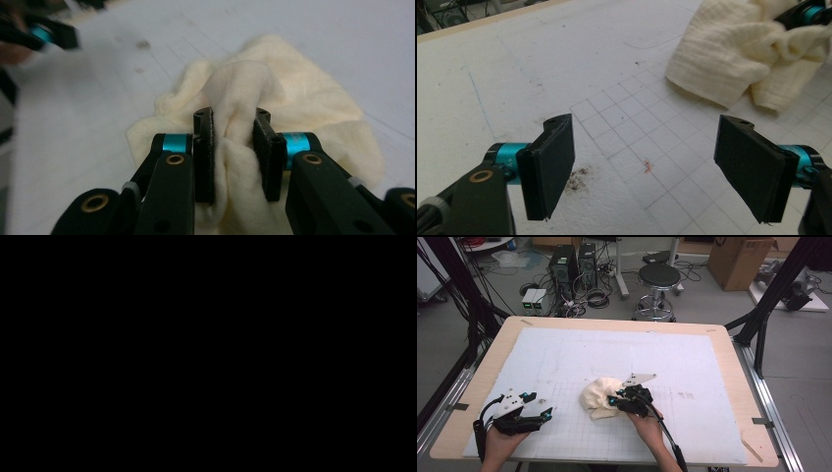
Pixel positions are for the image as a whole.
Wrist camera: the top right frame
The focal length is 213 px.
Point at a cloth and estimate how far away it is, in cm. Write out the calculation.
Pixel: (720, 59)
Edges: (691, 19), (808, 81)
Span in pixels = sqrt((808 - 691)^2 + (81 - 19)^2) = 132 px
True span: about 12.6 cm
Distance = focal length * true span / span in pixels = 213 * 12.6 / 132 = 20.3 cm
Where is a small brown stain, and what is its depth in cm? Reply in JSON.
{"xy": [577, 178], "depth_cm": 15.8}
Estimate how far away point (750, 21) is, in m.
0.198
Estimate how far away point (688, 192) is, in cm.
14.8
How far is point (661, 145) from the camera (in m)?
0.175
